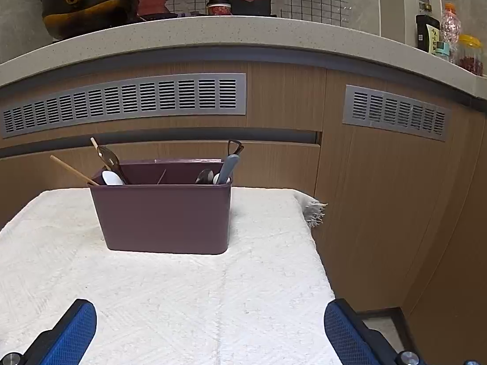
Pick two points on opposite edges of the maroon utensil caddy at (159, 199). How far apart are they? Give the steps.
Real size ~ 13.2 cm
Edge pixels: (159, 159), (159, 252)
Size in pixels = 252 - 159 = 93 px
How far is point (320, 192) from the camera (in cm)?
54.4
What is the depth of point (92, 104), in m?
0.481
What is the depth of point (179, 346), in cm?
24.8
